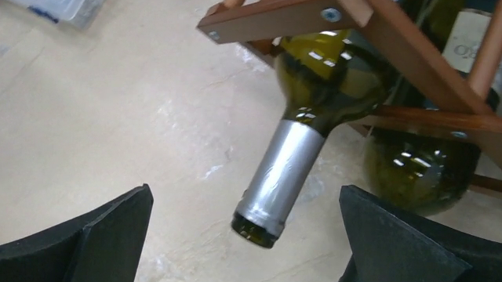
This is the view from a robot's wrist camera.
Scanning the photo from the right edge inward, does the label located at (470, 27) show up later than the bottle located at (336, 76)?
no

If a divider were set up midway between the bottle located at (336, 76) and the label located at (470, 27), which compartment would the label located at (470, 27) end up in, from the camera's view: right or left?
right

